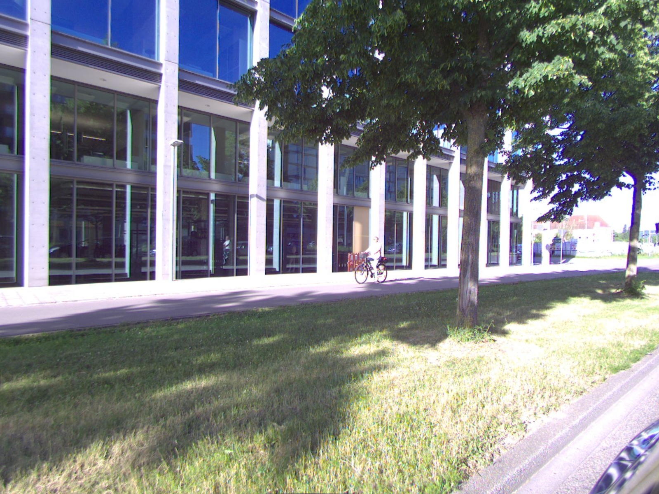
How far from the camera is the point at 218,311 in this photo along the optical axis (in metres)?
8.59

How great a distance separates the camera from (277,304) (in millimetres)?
9780

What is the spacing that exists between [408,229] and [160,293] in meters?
21.0

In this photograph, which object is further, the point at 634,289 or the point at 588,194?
the point at 588,194

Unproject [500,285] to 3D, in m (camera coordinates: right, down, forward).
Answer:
(6.03, 1.33, 14.77)

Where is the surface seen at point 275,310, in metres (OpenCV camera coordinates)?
(-1.21, 1.36, 9.08)

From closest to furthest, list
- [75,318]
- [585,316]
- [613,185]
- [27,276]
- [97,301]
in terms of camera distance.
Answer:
1. [75,318]
2. [585,316]
3. [97,301]
4. [27,276]
5. [613,185]

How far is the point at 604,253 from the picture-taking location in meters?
50.5

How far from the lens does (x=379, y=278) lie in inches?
662

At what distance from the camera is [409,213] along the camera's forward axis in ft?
86.2

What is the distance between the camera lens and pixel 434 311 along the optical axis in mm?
8974

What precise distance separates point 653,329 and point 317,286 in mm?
8514

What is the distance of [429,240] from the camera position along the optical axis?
2787 centimetres

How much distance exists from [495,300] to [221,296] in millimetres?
7106

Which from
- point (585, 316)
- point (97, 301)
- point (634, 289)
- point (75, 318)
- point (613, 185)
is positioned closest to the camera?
point (75, 318)

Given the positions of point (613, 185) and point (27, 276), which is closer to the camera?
point (27, 276)

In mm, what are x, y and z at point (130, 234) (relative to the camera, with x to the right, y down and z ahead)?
(-8069, -506, 16219)

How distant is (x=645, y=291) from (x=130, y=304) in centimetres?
1479

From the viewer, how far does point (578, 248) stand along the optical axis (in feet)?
175

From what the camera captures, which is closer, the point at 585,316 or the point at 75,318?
the point at 75,318

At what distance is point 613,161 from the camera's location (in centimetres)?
1495

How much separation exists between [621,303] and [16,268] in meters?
18.4

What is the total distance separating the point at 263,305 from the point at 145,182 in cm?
837
